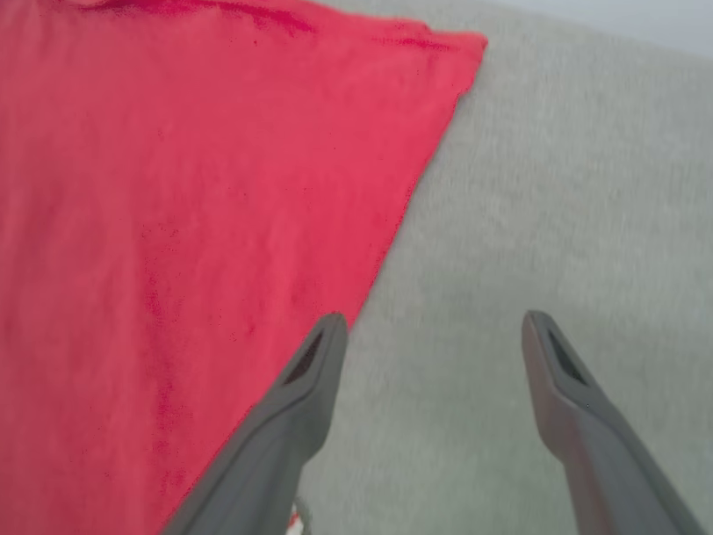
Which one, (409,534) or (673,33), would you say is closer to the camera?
(409,534)

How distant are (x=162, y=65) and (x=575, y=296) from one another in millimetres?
309

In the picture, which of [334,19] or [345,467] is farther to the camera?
[334,19]

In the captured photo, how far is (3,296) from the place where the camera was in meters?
0.276

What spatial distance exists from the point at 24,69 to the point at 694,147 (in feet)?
1.489

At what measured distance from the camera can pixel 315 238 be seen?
10.06 inches

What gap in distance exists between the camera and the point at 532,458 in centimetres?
20.6

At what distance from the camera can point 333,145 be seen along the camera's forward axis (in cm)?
27.7

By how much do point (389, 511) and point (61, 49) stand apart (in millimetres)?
369

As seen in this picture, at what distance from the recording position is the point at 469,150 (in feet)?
0.832

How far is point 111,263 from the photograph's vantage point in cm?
26.5

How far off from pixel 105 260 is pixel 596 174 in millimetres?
290

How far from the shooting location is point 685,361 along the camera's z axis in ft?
0.672

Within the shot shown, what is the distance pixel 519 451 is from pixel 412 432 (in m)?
0.054

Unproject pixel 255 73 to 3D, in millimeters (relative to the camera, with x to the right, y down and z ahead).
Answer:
(-69, -133, 301)

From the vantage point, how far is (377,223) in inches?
9.95

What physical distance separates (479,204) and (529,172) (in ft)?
0.123

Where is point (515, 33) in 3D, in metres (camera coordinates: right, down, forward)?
(0.109, -0.162, 0.278)

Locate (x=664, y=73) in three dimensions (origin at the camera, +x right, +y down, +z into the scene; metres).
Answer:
(0.206, -0.131, 0.256)

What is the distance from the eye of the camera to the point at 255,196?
0.881 ft

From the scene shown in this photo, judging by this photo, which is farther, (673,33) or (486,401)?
(673,33)
